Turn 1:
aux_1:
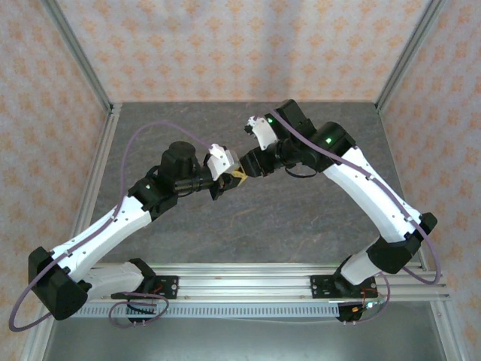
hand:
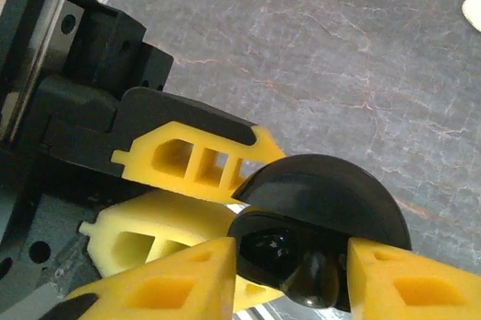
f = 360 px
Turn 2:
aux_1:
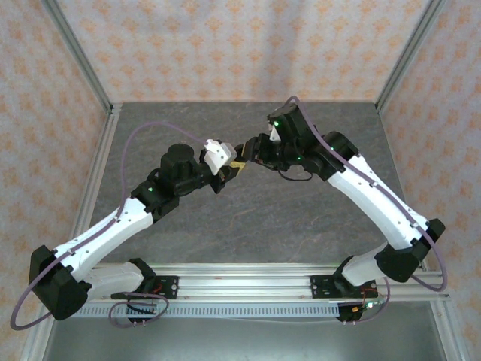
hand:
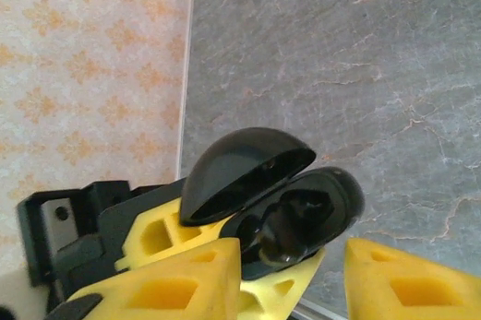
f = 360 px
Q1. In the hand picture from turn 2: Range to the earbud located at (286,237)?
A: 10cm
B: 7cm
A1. A

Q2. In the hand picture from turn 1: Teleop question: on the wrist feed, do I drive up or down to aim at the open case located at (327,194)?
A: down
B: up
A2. B

